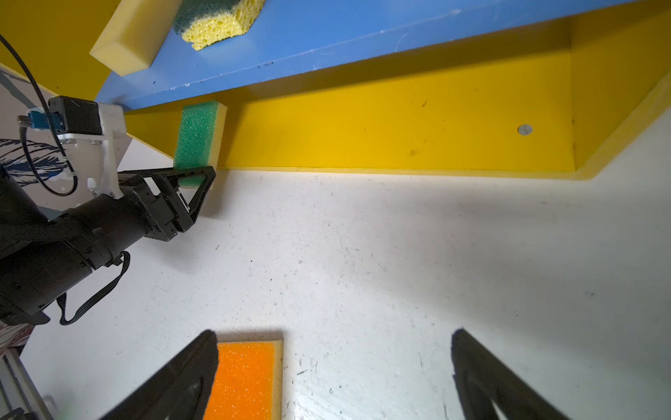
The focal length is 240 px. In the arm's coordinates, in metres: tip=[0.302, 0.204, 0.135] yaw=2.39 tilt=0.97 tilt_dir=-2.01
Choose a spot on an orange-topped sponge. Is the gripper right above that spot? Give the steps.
Orange-topped sponge: at (245, 396)
Where the gripper would land: (393, 331)
Gap right in the image ≈ -0.136 m
Gap up in the image ≈ -0.049 m
Image right, in the arm's axes = (cos(yaw), sin(yaw)) = (cos(2.39), sin(2.39)) = (-0.731, 0.683)
Image up, in the arm's axes = (-sin(yaw), cos(yaw)) = (-0.683, -0.731)
Move = gap right × image right + gap up × image up = -0.136 × (-0.731, 0.683) + (-0.049) × (-0.683, -0.731) = (0.133, -0.057) m
New position = tip + move = (0.302, 0.204) + (0.133, -0.057) = (0.435, 0.147) m
Distance to move = √(0.133² + (-0.057)²) = 0.145 m
Lined up (within 0.02 m)? 0.145 ≥ 0.02, so no
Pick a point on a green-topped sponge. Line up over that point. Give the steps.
Green-topped sponge: at (201, 126)
Where the gripper would land: (393, 331)
Gap right in the image ≈ -0.229 m
Gap up in the image ≈ 0.242 m
Image right, in the arm's axes = (cos(yaw), sin(yaw)) = (cos(2.39), sin(2.39)) = (-0.731, 0.683)
Image up, in the arm's axes = (-sin(yaw), cos(yaw)) = (-0.683, -0.731)
Move = gap right × image right + gap up × image up = -0.229 × (-0.731, 0.683) + 0.242 × (-0.683, -0.731) = (0.002, -0.333) m
New position = tip + move = (0.302, 0.204) + (0.002, -0.333) = (0.304, -0.129) m
Distance to move = √(0.002² + (-0.333)²) = 0.333 m
Lined up to begin with (within 0.02 m)? 0.333 ≥ 0.02, so no
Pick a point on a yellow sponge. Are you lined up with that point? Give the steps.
Yellow sponge: at (127, 47)
Where the gripper would land: (393, 331)
Gap right in the image ≈ -0.197 m
Gap up in the image ≈ 0.234 m
Image right, in the arm's axes = (cos(yaw), sin(yaw)) = (cos(2.39), sin(2.39)) = (-0.731, 0.683)
Image up, in the arm's axes = (-sin(yaw), cos(yaw)) = (-0.683, -0.731)
Move = gap right × image right + gap up × image up = -0.197 × (-0.731, 0.683) + 0.234 × (-0.683, -0.731) = (-0.016, -0.306) m
New position = tip + move = (0.302, 0.204) + (-0.016, -0.306) = (0.286, -0.102) m
Distance to move = √((-0.016)² + (-0.306)²) = 0.306 m
Lined up (within 0.02 m)? 0.306 ≥ 0.02, so no
